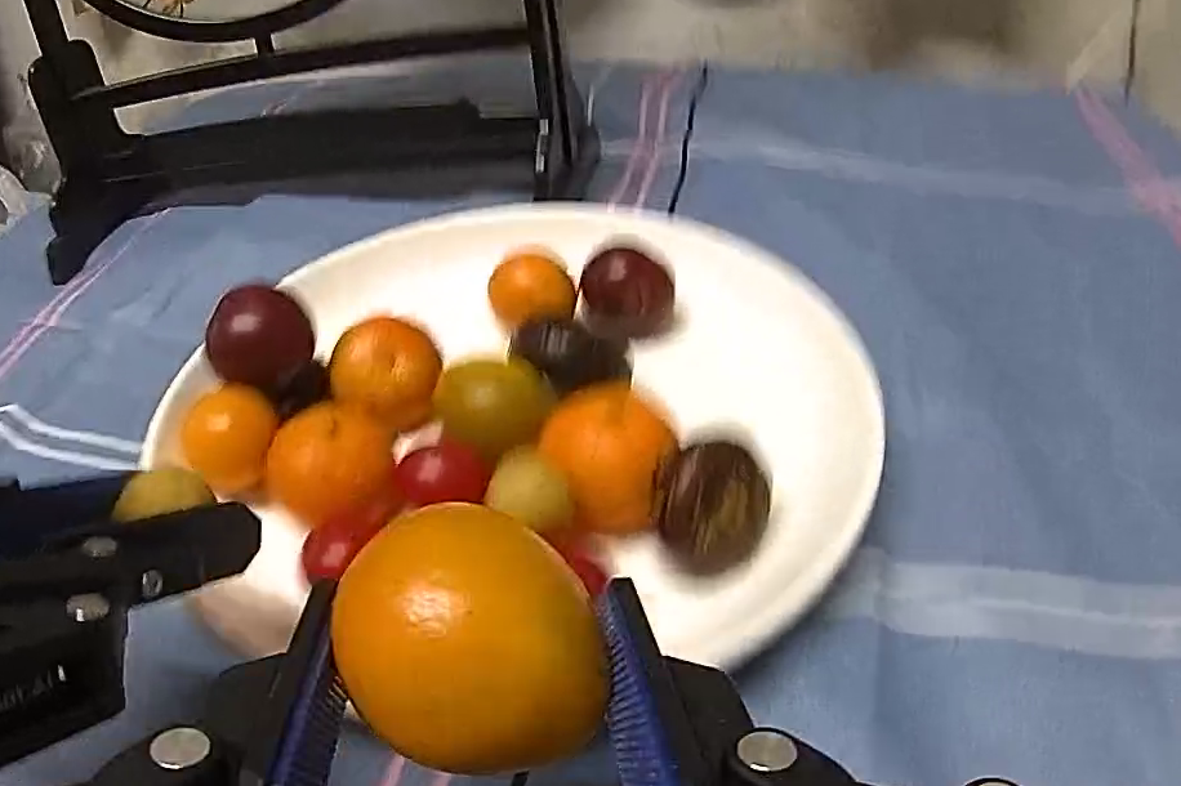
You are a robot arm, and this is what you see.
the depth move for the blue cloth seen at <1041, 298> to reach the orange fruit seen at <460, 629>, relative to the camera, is closer
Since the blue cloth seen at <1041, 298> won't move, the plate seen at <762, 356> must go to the right in the image to meet it.
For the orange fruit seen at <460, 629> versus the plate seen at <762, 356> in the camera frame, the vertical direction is down.
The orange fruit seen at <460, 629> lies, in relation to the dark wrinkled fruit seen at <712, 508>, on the left side of it in the image.
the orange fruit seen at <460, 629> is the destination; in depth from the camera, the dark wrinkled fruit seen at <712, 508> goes closer
